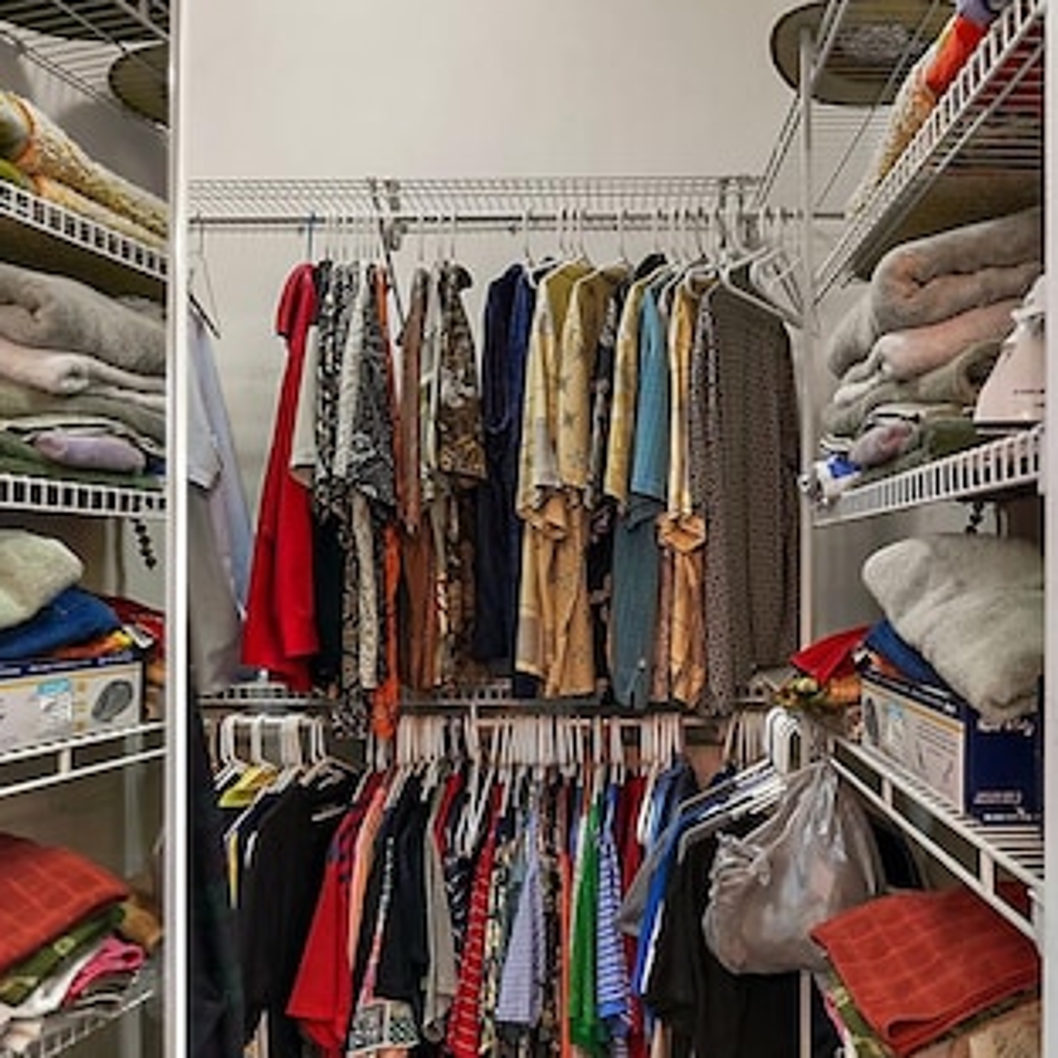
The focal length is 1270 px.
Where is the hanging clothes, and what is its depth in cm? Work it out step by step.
Position in the image: (286, 517)
Endpoints: (279, 679), (300, 266)
Apparent size = √((300 - 279)² + (679 - 266)²) = 414 px
Actual size ≈ 63.5 cm
Distance from the camera = focal length × actual size / apparent size = 1270 × 63.5 / 414 = 194.8 cm
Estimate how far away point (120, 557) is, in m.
1.622
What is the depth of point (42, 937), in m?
1.322
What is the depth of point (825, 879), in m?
1.546
